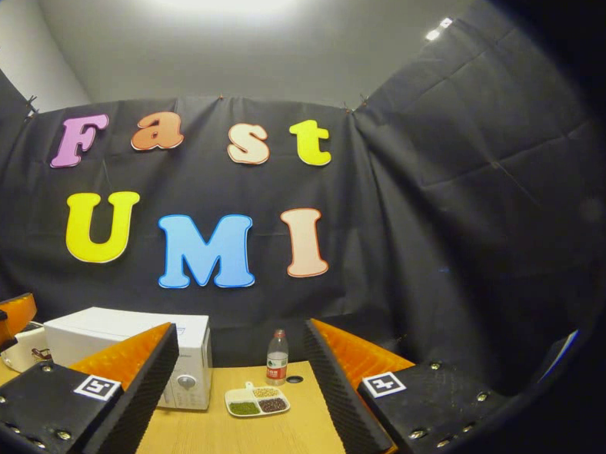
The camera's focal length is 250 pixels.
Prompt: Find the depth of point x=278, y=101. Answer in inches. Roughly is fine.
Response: 43

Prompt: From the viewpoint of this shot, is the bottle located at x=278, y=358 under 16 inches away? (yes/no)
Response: no

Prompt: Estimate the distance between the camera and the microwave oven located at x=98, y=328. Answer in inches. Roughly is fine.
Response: 15

